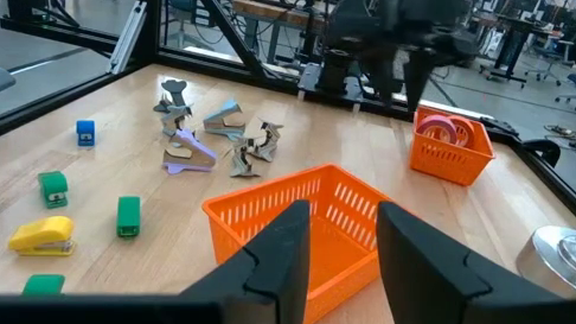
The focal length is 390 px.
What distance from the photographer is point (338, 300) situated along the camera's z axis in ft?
0.948

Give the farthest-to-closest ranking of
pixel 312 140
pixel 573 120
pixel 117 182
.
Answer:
pixel 573 120 → pixel 312 140 → pixel 117 182

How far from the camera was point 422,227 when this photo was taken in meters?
0.084

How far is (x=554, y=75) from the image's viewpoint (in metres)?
3.733

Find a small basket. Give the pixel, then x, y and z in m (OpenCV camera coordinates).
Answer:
(450, 150), at (0.220, -0.016, 0.503)

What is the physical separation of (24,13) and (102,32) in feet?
0.437

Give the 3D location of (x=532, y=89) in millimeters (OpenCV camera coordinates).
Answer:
(2529, -746, 3766)

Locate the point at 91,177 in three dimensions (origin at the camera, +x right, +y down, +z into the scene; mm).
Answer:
(-192, 15, 388)

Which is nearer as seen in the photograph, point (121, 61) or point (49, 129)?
point (49, 129)

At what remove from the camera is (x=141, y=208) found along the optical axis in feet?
1.184

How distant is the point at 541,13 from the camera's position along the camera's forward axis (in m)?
3.564

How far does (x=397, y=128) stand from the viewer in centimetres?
68.3

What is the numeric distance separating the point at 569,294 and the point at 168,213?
0.372 metres

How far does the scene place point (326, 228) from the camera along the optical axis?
381 mm

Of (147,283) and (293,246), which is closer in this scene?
(293,246)

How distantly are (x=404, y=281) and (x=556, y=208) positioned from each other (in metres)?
0.563

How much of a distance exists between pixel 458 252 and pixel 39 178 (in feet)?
1.182

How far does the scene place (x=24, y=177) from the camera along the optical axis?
369 millimetres
